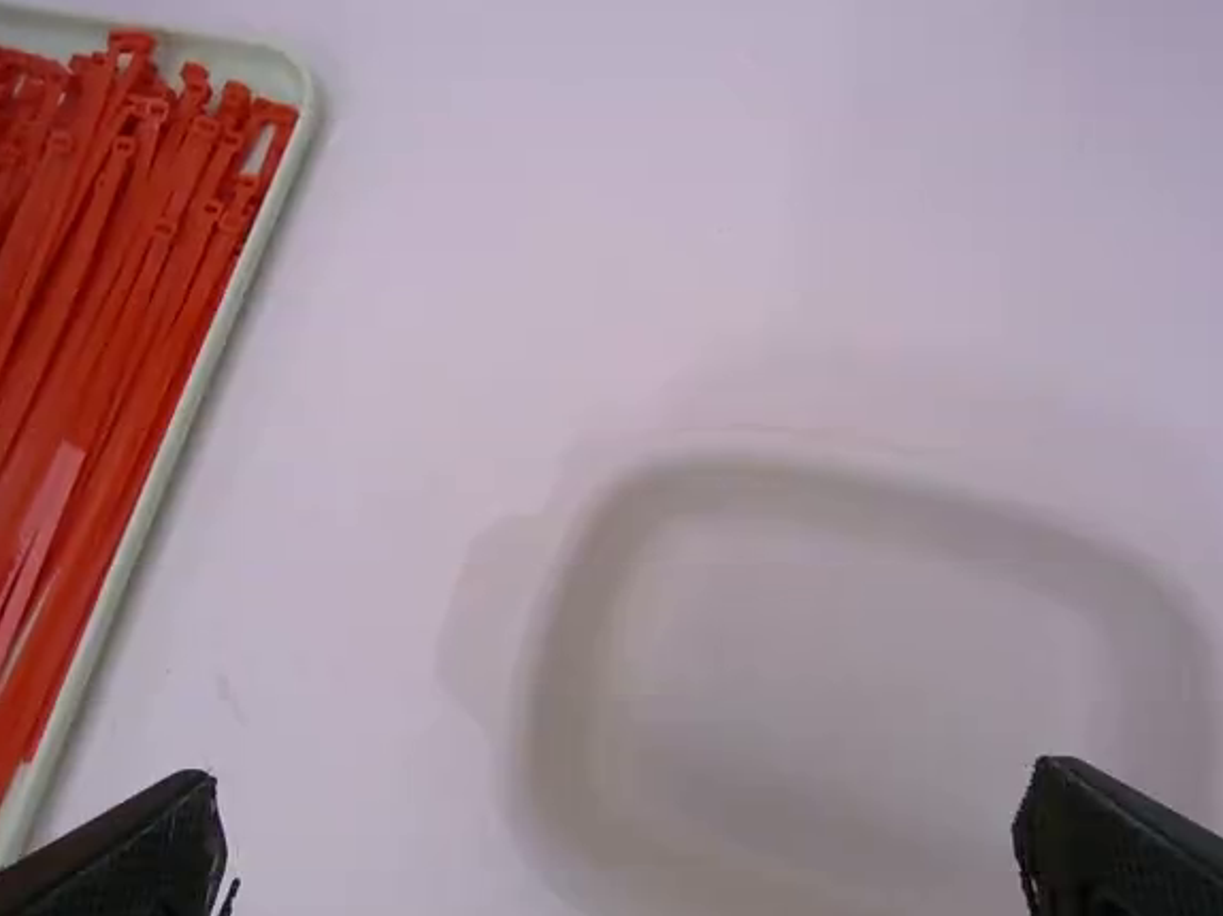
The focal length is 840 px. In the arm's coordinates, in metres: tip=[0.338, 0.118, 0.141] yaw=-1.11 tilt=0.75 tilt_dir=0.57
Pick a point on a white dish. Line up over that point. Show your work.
White dish: at (853, 687)
Where the gripper would land: (684, 774)
Gap right in the picture ≈ 0.054 m
Gap up in the picture ≈ 0.027 m
Picture right, in the arm's axes = (cos(yaw), sin(yaw)) = (cos(-1.11), sin(-1.11)) = (0.445, -0.896)
Picture up, in the arm's axes = (-sin(yaw), cos(yaw)) = (0.896, 0.445)
Move = gap right × picture right + gap up × picture up = 0.054 × (0.445, -0.896) + 0.027 × (0.896, 0.445) = (0.048, -0.036) m
Target = tip + move = (0.338, 0.118) + (0.048, -0.036) = (0.386, 0.082) m
Distance to move = √(0.048² + (-0.036)²) = 0.060 m
Lined up to begin with (within 0.02 m)? 0.060 ≥ 0.02, so no
